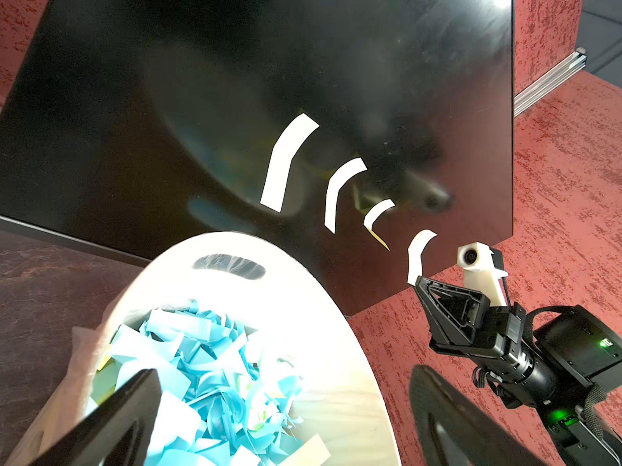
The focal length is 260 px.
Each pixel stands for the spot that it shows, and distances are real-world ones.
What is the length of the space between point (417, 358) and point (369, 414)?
62.3 cm

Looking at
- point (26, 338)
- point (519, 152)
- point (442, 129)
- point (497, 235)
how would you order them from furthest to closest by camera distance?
point (519, 152), point (497, 235), point (26, 338), point (442, 129)

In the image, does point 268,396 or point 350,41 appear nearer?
point 350,41

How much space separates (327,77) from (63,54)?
14.8 centimetres

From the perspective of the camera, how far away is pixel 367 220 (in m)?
0.325

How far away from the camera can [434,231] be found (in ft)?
1.319

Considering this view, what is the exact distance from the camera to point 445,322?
1.062 ft

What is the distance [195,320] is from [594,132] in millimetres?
1002

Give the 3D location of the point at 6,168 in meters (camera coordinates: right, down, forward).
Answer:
(-0.195, -0.039, 0.148)

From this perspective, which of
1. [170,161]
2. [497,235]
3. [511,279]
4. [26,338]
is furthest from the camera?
[511,279]

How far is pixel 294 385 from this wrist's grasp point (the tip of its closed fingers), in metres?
0.210

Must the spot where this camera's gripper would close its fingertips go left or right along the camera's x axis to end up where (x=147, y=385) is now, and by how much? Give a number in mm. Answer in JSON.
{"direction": "left", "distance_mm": 45}

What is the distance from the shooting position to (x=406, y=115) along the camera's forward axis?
22.1 centimetres

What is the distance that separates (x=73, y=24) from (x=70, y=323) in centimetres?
36.6

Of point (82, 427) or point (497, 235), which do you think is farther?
point (497, 235)

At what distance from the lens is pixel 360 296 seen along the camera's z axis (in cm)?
53.0

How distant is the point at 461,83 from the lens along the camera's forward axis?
214mm

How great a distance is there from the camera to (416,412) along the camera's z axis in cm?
9.6

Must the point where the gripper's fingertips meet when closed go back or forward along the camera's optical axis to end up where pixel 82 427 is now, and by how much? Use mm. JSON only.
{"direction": "back", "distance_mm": 34}

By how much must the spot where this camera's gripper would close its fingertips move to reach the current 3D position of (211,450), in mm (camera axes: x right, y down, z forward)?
(-66, 104, 97)

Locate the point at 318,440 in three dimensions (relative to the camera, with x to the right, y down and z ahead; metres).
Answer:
(0.006, 0.181, 0.247)

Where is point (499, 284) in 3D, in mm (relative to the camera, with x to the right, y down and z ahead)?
(241, 62, 364)

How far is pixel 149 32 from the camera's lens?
0.126m

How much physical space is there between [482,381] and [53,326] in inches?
21.58

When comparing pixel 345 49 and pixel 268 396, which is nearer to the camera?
pixel 345 49

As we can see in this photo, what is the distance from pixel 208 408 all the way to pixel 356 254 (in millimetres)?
255

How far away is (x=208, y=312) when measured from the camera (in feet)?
0.896
